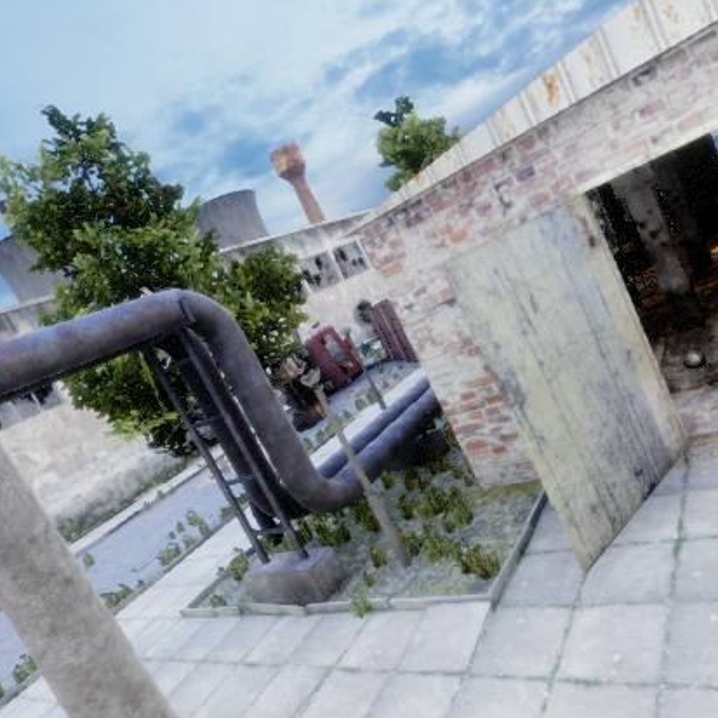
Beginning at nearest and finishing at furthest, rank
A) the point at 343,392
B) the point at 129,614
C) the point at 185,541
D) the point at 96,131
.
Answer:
the point at 96,131 < the point at 129,614 < the point at 185,541 < the point at 343,392

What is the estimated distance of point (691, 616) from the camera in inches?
197

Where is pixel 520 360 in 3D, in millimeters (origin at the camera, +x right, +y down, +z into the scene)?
(1828, 14, 6083)

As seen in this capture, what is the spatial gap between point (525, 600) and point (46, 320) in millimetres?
8801

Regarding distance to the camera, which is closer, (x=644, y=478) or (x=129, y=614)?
(x=644, y=478)

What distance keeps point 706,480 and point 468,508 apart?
11.5 ft

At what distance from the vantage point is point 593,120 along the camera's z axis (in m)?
6.77

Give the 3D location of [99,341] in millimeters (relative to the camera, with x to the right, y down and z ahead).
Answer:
(-3314, -232, 7531)

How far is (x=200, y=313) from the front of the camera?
879 centimetres

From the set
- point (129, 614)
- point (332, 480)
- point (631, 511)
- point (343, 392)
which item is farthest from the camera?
point (343, 392)

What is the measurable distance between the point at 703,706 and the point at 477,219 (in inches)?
246

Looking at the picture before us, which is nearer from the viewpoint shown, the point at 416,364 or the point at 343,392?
the point at 416,364

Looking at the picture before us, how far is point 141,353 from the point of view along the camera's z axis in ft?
30.5

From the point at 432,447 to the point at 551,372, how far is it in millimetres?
6123

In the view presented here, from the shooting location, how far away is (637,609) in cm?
542

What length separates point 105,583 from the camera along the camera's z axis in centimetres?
1599

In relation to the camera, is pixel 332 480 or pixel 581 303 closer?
pixel 581 303

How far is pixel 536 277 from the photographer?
6.41 meters

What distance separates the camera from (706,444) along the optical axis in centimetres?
738

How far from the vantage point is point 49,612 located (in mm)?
3465

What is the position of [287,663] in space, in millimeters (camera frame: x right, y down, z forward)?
(-935, 4148, 7718)

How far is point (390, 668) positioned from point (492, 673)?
1403 millimetres

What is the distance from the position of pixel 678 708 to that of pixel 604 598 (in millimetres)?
1547
